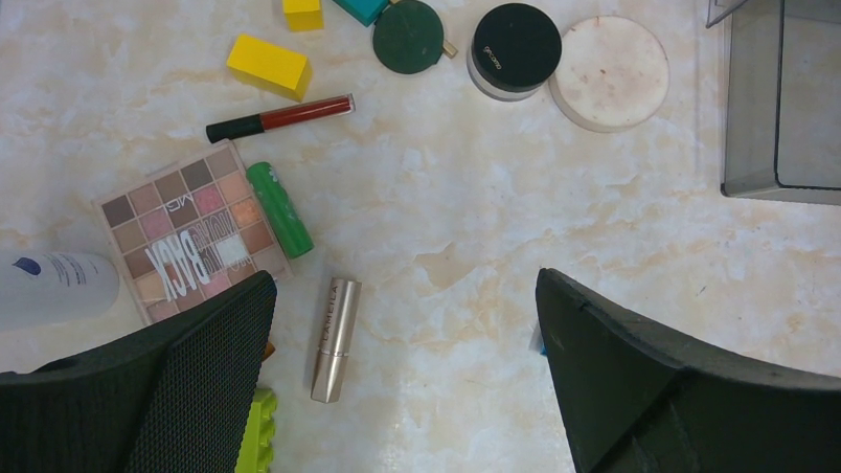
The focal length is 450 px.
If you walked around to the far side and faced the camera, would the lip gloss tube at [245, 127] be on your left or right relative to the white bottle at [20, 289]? Left
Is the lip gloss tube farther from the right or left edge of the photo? Right
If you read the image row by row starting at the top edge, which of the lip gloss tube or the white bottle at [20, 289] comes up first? The lip gloss tube
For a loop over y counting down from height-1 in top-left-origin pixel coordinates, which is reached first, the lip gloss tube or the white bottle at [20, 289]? The white bottle
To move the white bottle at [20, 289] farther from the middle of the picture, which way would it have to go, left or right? Left
